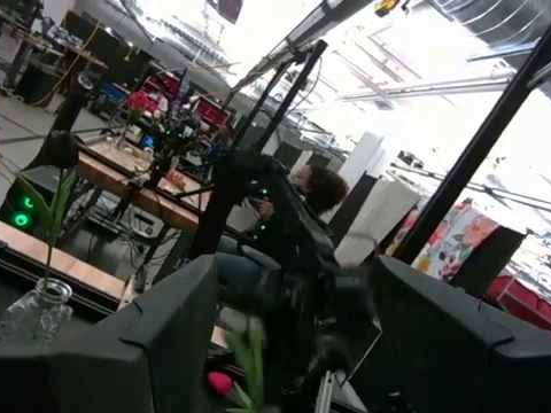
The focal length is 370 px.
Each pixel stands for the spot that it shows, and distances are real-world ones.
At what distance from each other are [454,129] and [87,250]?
4179mm

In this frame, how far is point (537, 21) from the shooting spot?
7.284 feet

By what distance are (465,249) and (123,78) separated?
4668 millimetres

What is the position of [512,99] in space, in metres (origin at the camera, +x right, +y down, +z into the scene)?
(0.461, -0.209, 0.733)

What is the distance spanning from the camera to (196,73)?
5153 millimetres

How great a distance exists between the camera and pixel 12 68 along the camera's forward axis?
15.408 ft

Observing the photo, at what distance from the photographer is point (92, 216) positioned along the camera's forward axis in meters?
2.55

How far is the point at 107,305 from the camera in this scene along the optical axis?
28.27 inches

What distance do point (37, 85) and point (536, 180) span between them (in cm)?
628.2

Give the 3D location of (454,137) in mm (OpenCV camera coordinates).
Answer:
(2159, -842, 4558)

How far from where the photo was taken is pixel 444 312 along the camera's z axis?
7.2cm

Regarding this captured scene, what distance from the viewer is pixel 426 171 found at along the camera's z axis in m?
4.63

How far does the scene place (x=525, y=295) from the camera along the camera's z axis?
4.62m

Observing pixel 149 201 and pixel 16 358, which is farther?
pixel 149 201

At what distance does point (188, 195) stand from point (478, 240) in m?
2.11

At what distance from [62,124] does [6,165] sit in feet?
1.97

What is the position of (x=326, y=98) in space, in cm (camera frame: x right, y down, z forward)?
(71.1, -152.2, 525.5)

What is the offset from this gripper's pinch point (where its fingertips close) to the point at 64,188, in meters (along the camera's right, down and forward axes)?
(-0.255, -0.041, 0.319)

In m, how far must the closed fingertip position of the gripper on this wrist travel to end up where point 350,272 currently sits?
0.42

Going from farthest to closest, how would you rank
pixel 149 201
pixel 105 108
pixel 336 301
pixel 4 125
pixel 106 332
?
1. pixel 105 108
2. pixel 4 125
3. pixel 149 201
4. pixel 336 301
5. pixel 106 332

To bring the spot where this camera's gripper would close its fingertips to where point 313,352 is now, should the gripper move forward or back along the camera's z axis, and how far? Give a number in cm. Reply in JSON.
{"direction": "forward", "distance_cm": 36.0}

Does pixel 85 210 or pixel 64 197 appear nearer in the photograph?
pixel 64 197

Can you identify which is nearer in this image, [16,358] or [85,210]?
[16,358]

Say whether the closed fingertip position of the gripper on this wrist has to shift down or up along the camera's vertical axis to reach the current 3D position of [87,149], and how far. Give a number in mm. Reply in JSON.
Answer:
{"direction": "up", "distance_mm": 289}

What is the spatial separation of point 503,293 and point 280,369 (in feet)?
16.89

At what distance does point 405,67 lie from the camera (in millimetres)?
4323

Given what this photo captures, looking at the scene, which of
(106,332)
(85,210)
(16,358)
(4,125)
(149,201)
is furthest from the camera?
(4,125)
